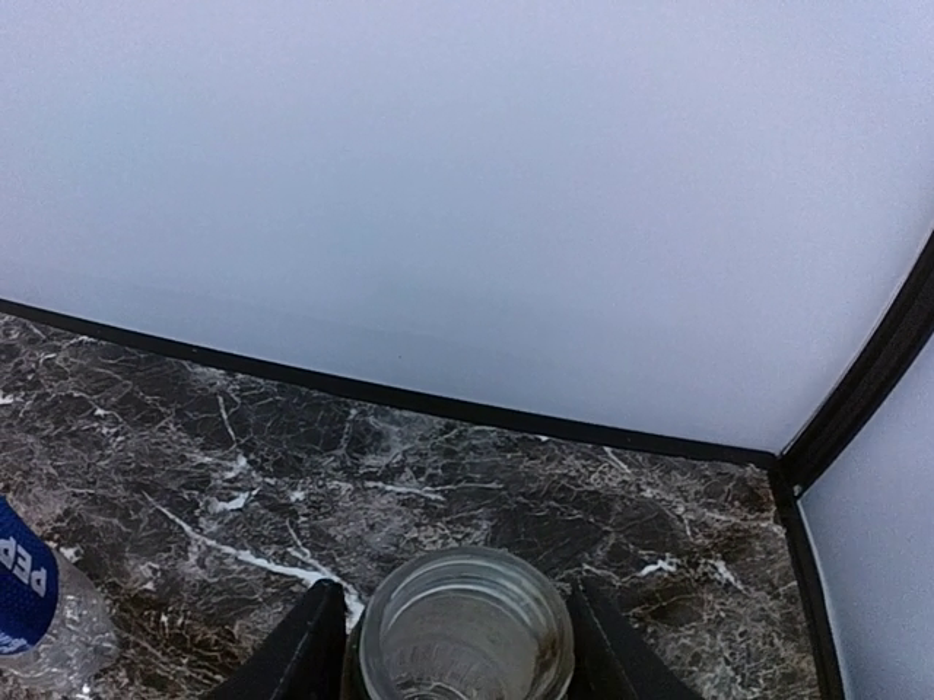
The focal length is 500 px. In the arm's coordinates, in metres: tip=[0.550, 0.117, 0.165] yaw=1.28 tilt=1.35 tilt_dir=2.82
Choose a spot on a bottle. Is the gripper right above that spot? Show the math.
Bottle: at (56, 627)
Going straight down, the gripper lands at: (455, 604)
Gap right in the image ≈ -0.148 m
Gap up in the image ≈ -0.006 m
Image right, in the arm's axes = (cos(yaw), sin(yaw)) = (cos(1.28), sin(1.28)) = (0.287, 0.958)
Image up, in the arm's axes = (-sin(yaw), cos(yaw)) = (-0.958, 0.287)
Move = gap right * image right + gap up * image up = -0.148 * (0.287, 0.958) + (-0.006) * (-0.958, 0.287) = (-0.037, -0.144) m
Goal = tip + move = (0.550, 0.117) + (-0.037, -0.144) = (0.513, -0.027) m
Distance to move = sqrt((-0.037)^2 + (-0.144)^2) = 0.149 m
Lined up (within 0.02 m)? 0.149 >= 0.02, so no
